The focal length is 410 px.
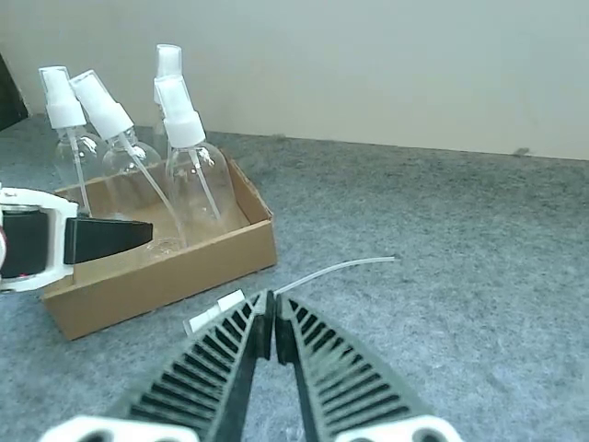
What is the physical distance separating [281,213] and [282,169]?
0.083 meters

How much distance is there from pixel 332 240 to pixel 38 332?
0.728ft

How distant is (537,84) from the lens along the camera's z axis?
0.378m

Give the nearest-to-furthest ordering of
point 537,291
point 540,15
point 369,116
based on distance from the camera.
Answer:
point 537,291 < point 540,15 < point 369,116

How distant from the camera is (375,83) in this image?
436mm

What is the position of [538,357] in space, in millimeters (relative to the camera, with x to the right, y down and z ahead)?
(131, 76, 233)

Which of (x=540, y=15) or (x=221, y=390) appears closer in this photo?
(x=221, y=390)

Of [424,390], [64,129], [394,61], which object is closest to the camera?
[424,390]

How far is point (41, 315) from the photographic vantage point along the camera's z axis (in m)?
0.303

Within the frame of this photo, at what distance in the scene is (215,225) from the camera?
0.298 m

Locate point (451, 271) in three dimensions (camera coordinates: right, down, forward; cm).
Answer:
(10.4, 3.5, 29.5)

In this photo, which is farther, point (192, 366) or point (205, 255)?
point (205, 255)

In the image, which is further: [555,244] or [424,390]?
[555,244]

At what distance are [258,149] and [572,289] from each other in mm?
348

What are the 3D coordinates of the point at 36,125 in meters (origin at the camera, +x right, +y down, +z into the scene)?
(-0.422, -0.151, 0.654)

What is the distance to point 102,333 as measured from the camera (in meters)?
0.282

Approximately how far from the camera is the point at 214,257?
0.288 m

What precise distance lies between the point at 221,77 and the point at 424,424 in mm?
498

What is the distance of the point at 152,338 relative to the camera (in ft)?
0.897

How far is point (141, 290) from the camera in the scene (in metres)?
0.278

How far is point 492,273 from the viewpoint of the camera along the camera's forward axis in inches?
11.38

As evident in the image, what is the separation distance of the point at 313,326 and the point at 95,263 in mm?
293

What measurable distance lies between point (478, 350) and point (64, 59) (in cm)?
64.4
